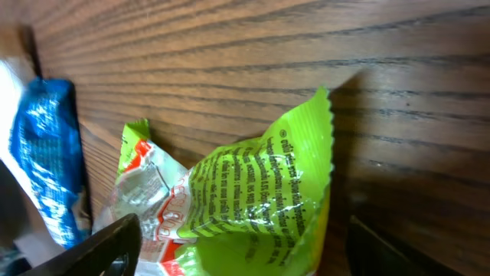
Prompt: How far do the arm's fingertips sit from the blue packet? Tell me briefly.
Response: 0.209 metres away.

